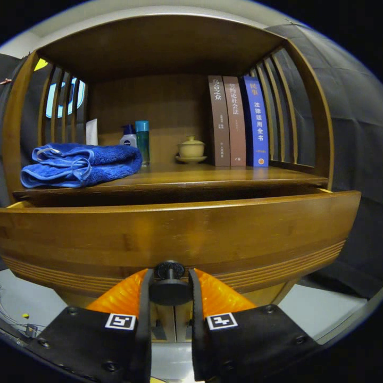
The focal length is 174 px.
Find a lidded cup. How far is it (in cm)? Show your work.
Pixel: (191, 147)
Edges: (178, 149), (204, 149)
Apparent size = 204 - 178 = 26 px
Real size ≈ 6.8 cm
Depth = focal length * real size / apparent size = 174 * 6.8 / 26 = 45.5 cm
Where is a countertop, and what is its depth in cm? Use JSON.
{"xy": [201, 178], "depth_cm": 22.3}
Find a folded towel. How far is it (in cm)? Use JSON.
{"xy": [78, 165], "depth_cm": 21.7}
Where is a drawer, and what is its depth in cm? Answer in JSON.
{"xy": [169, 234], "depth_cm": 13.5}
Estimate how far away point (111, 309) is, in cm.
7.6
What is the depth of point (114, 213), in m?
0.129
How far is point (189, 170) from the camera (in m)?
0.319
